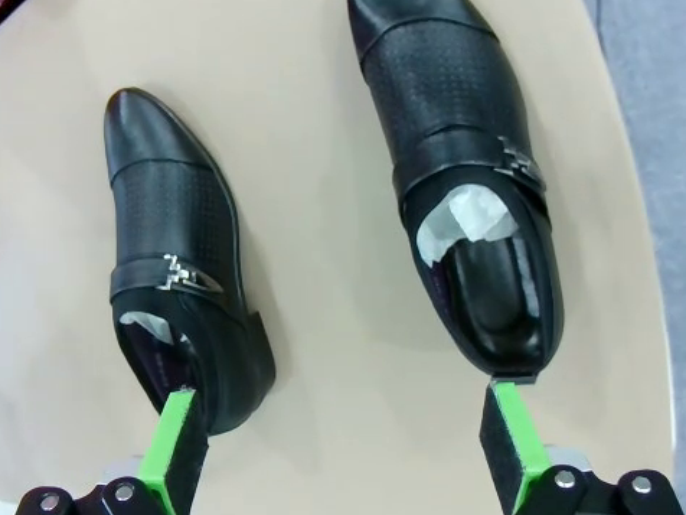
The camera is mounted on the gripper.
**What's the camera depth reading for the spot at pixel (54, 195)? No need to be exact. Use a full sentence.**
From the viewpoint of this photo, the spot at pixel (54, 195) is 463 mm away.

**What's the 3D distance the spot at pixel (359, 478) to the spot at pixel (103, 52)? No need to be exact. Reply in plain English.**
Straight-line distance, the spot at pixel (359, 478) to the spot at pixel (103, 52): 435 mm.

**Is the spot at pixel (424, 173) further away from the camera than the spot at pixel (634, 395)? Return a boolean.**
false

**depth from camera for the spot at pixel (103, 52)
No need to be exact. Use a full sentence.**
From the look of it, the spot at pixel (103, 52) is 404 mm from the camera.

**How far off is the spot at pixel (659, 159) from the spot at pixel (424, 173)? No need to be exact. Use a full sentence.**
The distance of the spot at pixel (424, 173) from the spot at pixel (659, 159) is about 1057 mm.

